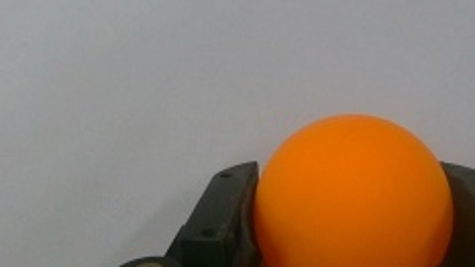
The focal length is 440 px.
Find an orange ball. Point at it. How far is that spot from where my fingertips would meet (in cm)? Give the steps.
Where the fingertips would meet: pixel (341, 201), depth ~ 11.2 cm
Orange ball: pixel (353, 194), depth ~ 8.1 cm
Ahead = object depth - fingertip depth = 8.1 - 11.2 = -3.1 cm
Right of the fingertips ~ 0.0 cm
Down from the fingertips ~ -0.2 cm
Distance = sqrt(ahead**2 + right**2 + down**2) = sqrt((-3.1)**2 + 0.0**2 + (-0.2)**2) = 3.1 cm
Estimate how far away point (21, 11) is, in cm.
14.0
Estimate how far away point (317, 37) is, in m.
0.14
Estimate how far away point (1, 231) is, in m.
0.11
